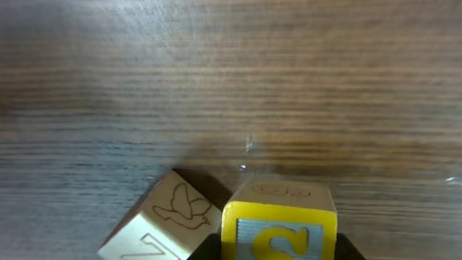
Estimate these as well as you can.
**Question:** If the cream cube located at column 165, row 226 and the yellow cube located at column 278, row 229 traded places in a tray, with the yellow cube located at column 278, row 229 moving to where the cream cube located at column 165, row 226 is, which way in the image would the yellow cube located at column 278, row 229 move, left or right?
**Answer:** left

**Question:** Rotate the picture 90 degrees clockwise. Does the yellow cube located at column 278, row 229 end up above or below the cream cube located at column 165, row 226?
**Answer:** below

